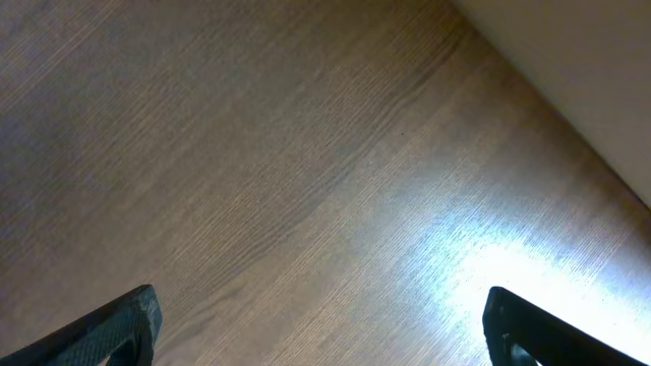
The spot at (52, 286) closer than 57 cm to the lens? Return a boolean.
true
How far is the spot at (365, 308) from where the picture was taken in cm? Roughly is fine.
about 34 cm
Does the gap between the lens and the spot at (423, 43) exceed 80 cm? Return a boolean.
false
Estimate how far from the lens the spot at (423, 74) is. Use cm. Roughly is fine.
about 35 cm
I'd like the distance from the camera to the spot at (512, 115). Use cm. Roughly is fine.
about 36 cm
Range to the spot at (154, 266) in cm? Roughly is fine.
about 32 cm
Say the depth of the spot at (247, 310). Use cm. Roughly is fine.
about 33 cm
